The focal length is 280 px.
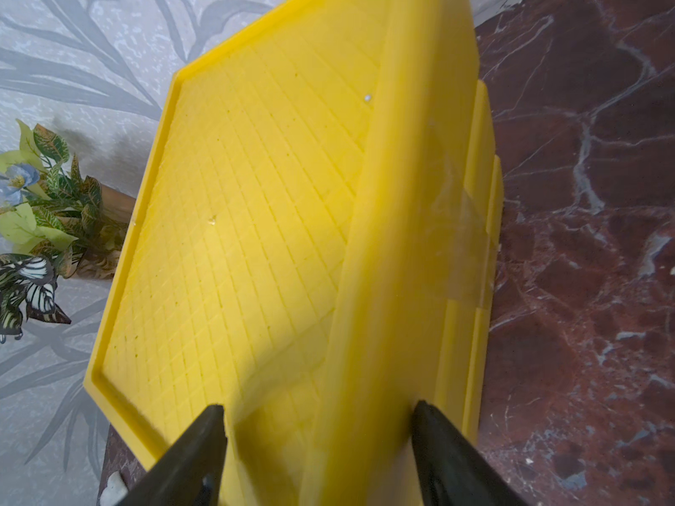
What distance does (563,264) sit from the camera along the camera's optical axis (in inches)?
9.60

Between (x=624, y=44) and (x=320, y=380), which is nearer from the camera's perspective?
(x=320, y=380)

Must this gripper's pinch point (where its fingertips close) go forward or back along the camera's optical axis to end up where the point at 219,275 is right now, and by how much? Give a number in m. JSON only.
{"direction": "forward", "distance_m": 0.030}

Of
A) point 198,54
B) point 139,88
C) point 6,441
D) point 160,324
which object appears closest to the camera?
point 160,324

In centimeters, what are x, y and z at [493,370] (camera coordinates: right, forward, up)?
(13.1, 25.1, -9.3)

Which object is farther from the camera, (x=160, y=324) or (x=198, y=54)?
(x=198, y=54)

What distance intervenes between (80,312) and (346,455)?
82.5 cm

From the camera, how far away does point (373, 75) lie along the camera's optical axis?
0.319ft

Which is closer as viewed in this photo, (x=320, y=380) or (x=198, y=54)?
(x=320, y=380)

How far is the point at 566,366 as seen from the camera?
0.750ft

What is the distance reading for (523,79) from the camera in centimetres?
29.3

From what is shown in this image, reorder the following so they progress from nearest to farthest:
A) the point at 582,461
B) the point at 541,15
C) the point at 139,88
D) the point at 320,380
the point at 320,380 → the point at 582,461 → the point at 541,15 → the point at 139,88

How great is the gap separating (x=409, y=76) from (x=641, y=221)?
0.249 m

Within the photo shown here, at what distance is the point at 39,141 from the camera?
43.0 cm

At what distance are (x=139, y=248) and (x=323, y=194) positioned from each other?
0.518 ft

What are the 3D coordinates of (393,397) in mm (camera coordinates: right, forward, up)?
(15, 81, -38)

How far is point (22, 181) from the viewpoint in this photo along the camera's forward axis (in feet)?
1.343

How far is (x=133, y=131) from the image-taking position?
0.485 metres

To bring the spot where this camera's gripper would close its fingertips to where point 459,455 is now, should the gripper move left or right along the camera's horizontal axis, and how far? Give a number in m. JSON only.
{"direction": "right", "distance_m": 0.036}

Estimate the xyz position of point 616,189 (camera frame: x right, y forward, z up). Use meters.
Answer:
(0.215, 0.238, 0.046)

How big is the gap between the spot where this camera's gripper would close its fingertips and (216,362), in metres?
0.049

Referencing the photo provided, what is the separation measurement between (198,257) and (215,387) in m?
0.060

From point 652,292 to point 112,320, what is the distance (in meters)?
0.373

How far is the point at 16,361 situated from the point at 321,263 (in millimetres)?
793

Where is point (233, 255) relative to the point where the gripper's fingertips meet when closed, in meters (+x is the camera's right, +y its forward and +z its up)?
(-0.040, 0.028, 0.050)

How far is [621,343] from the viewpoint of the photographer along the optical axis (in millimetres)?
217

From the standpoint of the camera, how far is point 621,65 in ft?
0.836
